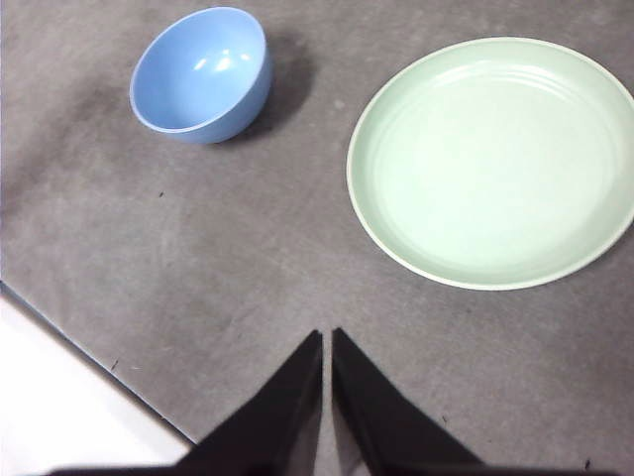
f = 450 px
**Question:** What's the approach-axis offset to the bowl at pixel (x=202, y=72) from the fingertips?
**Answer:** 0.373 meters

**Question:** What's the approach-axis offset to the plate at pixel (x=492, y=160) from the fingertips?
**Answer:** 0.226 meters

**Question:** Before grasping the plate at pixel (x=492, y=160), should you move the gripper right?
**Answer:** yes

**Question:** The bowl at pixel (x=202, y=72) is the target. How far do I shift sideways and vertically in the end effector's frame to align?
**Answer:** left by 0.122 meters; up by 0.063 meters

